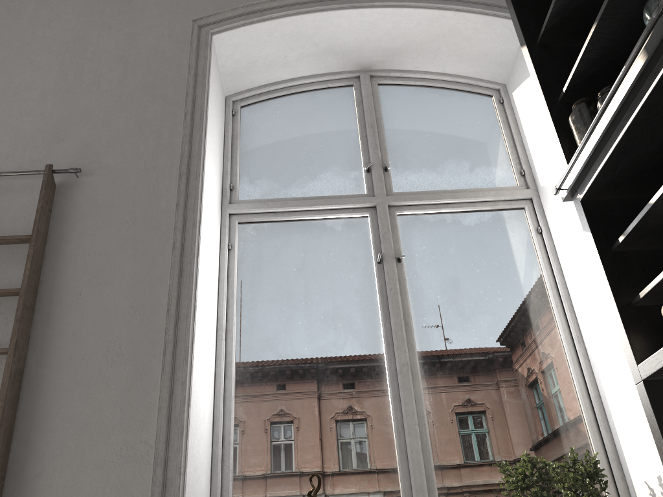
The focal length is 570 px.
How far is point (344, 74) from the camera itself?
12.2 ft

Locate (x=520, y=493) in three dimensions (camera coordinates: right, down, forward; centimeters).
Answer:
(82, 104, 249)

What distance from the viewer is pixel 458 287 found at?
9.82 ft

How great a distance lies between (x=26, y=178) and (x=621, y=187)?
8.45 feet

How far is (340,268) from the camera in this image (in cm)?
305

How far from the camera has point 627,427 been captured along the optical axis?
8.00 feet

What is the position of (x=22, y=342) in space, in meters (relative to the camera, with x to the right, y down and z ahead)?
(-1.20, 0.35, 2.23)

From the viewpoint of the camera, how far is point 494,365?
2.78m

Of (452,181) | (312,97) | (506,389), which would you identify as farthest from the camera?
(312,97)

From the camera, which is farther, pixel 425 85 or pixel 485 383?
pixel 425 85

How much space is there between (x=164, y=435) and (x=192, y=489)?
0.77 feet

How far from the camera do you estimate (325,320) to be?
9.50ft

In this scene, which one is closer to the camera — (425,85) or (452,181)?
(452,181)

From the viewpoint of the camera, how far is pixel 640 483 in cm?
236

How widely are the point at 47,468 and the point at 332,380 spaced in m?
1.24

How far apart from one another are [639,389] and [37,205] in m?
2.55

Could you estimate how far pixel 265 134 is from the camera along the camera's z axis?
3514mm

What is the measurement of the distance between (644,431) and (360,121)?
2.25 metres

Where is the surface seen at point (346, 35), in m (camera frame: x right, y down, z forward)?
(0.09, -1.33, 3.49)

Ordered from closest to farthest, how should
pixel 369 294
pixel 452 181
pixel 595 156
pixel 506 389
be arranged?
pixel 595 156 < pixel 506 389 < pixel 369 294 < pixel 452 181

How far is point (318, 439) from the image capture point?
102 inches

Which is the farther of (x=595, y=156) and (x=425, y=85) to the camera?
(x=425, y=85)

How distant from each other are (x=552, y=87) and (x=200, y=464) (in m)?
2.15
